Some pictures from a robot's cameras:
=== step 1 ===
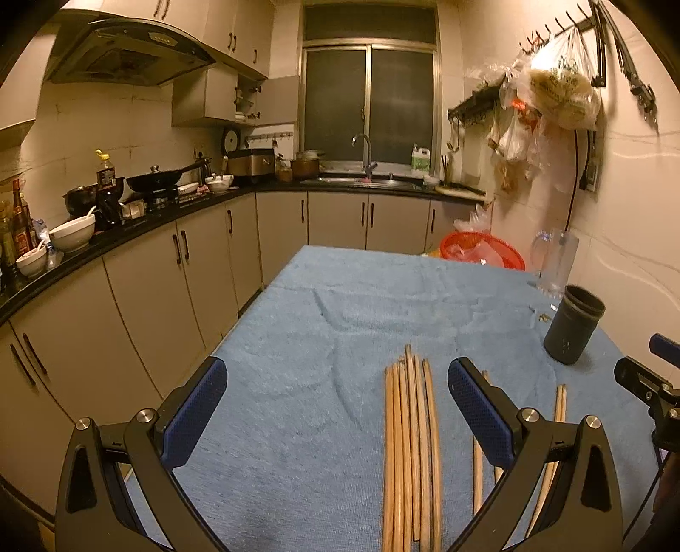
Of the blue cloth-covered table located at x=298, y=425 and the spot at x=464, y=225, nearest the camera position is the blue cloth-covered table located at x=298, y=425.
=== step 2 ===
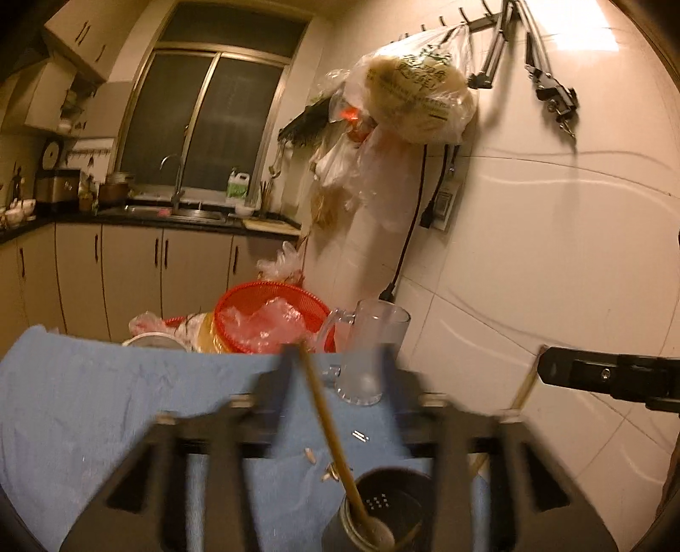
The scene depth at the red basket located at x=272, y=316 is 0.634 meters.
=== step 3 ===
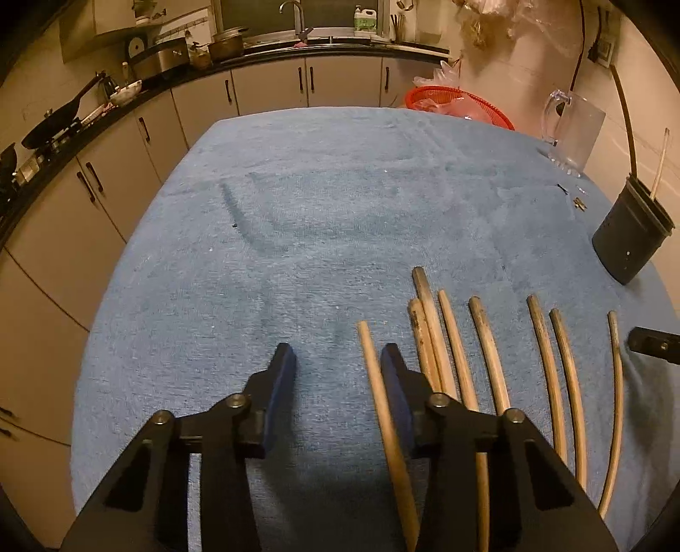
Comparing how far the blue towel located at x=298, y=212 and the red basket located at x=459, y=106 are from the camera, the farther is the red basket.
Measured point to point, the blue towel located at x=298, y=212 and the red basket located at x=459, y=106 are 0.593 meters apart.
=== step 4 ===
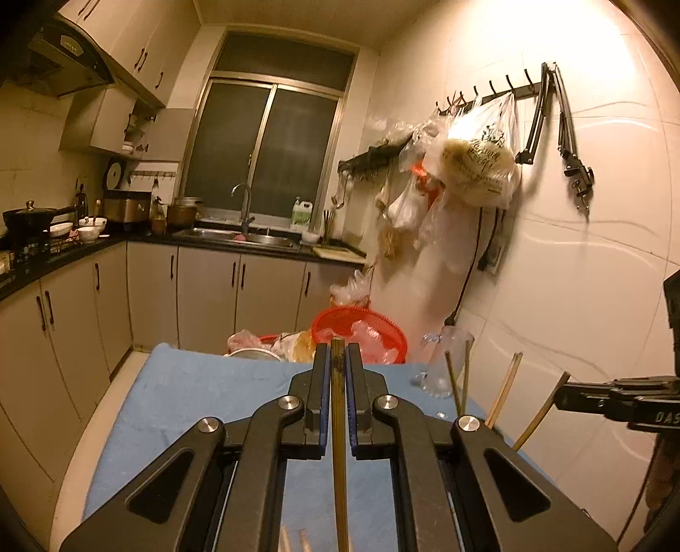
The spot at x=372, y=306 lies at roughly 1.362 meters from the camera.
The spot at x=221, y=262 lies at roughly 1.309 meters from the camera.
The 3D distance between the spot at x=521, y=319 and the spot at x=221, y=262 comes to 1.352 meters.
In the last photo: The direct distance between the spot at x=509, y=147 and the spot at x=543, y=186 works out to 0.130 meters.
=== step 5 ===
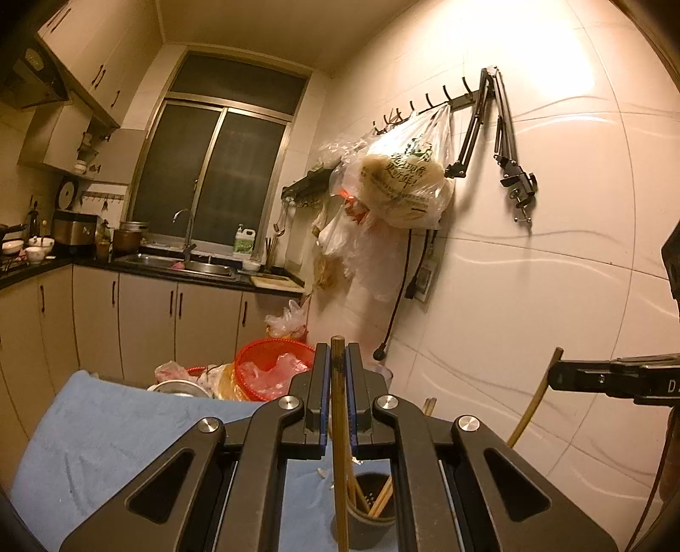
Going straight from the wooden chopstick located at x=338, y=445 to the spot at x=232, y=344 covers 1.418 meters.
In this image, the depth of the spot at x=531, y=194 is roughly 0.378 meters.
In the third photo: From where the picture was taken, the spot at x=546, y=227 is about 0.192 meters away.
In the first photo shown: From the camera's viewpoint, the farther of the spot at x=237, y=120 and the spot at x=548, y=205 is the spot at x=237, y=120.
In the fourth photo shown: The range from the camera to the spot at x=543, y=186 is 0.469 meters.
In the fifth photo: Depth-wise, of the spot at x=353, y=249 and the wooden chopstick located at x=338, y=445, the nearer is the wooden chopstick located at x=338, y=445.
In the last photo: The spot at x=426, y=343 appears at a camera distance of 0.609 meters.
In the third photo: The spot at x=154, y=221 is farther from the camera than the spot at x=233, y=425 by 0.124 meters.
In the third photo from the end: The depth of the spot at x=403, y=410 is 0.080 meters.
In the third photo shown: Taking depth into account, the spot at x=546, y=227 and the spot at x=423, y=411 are 0.234 meters apart.
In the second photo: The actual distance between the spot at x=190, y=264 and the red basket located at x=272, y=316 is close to 0.781 meters.
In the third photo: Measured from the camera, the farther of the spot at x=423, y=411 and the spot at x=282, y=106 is the spot at x=282, y=106.
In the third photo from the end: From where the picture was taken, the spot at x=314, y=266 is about 0.159 meters away.
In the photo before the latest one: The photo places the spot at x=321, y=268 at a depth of 1.464 meters.
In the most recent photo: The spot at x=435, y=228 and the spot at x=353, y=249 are 0.227 meters apart.
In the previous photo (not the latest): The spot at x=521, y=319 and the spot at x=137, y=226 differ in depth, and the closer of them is the spot at x=521, y=319.
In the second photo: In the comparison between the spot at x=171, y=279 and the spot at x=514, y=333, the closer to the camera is the spot at x=514, y=333.
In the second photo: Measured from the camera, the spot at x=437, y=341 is 0.494 meters away.
